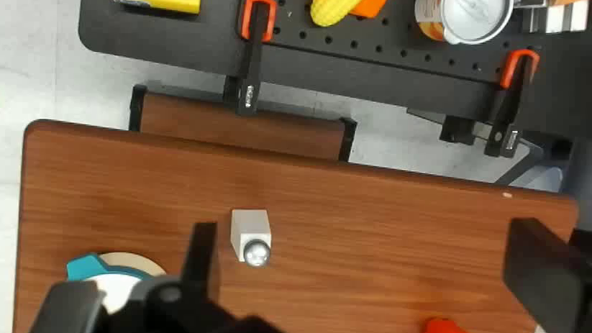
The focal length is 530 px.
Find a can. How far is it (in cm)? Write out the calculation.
Position in the image: (468, 2)
Edge pixels: (414, 4), (513, 4)
Apparent size = 513 − 414 = 99 px
Actual size ≈ 8.3 cm
Depth = focal length × actual size ÷ apparent size = 530 × 8.3 ÷ 99 = 44.4 cm
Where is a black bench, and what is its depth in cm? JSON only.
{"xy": [370, 63], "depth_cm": 51.8}
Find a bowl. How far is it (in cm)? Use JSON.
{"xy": [116, 273], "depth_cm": 49.3}
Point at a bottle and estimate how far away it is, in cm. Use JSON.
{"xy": [248, 234], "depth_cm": 49.6}
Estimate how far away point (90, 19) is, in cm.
47.5
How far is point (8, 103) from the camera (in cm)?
118.0
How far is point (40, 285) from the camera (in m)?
0.541
